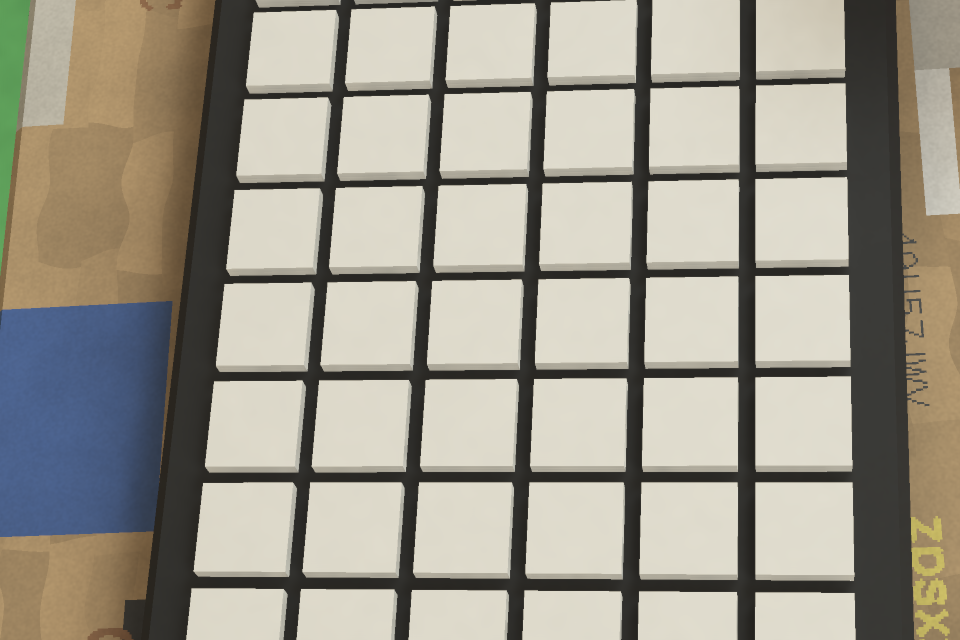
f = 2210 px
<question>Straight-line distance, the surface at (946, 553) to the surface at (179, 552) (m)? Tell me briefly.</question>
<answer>Approximately 0.13 meters.</answer>
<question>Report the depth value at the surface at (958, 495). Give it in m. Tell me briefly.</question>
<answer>0.38 meters, roughly.</answer>
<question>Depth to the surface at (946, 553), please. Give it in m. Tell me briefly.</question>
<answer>Looks like 0.38 meters.</answer>
